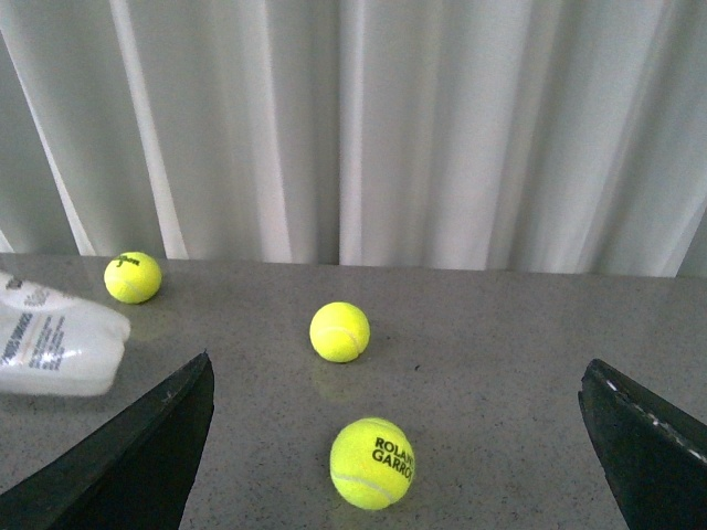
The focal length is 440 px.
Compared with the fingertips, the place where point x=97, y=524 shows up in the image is lower.
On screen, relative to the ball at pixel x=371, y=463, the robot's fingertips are higher.
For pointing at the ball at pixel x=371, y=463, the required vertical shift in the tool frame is down.
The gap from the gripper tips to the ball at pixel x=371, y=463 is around 26 cm.
